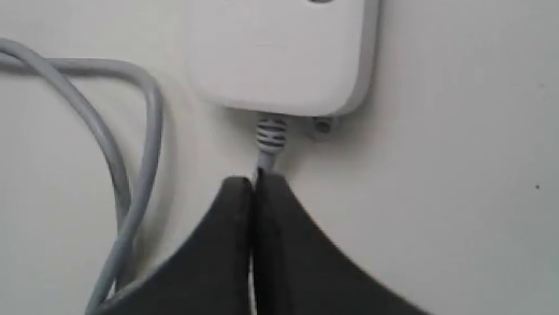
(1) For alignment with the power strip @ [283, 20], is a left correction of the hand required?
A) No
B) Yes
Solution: A) No
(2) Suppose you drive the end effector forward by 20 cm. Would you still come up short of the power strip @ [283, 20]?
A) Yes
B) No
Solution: B) No
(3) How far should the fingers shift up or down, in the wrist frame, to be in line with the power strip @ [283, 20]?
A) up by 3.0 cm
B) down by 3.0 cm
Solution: A) up by 3.0 cm
